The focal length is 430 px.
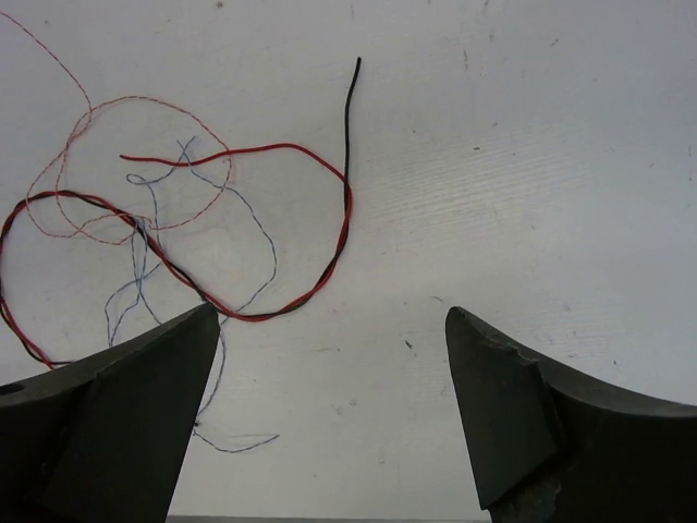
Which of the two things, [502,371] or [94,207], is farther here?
[94,207]

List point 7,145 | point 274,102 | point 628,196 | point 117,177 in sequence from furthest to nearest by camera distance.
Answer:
point 7,145 > point 117,177 > point 274,102 > point 628,196

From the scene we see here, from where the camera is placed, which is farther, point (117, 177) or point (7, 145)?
point (7, 145)

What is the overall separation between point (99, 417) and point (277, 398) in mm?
332

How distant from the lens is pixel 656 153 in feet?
0.972

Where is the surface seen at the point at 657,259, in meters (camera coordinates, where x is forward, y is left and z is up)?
(0.301, -0.220, 0.006)

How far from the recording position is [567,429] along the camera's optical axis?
0.233 ft

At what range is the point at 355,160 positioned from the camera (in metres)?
0.358

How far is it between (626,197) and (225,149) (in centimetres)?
33.0

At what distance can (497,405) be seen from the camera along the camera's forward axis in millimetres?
102

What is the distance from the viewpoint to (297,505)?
1.303ft

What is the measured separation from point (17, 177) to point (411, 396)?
18.92 inches

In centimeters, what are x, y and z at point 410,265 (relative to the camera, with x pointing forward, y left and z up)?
(35.1, -5.0, 0.2)

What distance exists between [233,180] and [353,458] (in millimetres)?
273

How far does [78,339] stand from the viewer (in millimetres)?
460

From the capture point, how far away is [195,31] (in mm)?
392

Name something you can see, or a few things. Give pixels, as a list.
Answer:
- black cable (346,122)

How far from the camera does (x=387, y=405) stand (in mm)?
365
